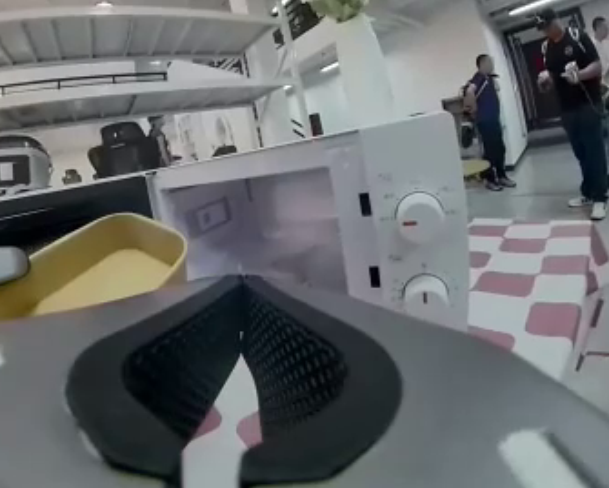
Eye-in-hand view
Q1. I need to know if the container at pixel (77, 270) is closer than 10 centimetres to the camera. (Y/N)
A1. N

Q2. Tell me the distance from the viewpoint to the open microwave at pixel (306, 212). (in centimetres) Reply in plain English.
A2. Somewhere near 61.3 centimetres.

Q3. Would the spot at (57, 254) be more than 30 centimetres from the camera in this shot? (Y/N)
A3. N

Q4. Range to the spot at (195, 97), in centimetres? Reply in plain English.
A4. 130.7 centimetres, roughly.

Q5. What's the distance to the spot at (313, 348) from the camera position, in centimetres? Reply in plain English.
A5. Close to 8.2 centimetres.

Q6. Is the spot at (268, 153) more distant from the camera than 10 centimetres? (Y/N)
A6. Y

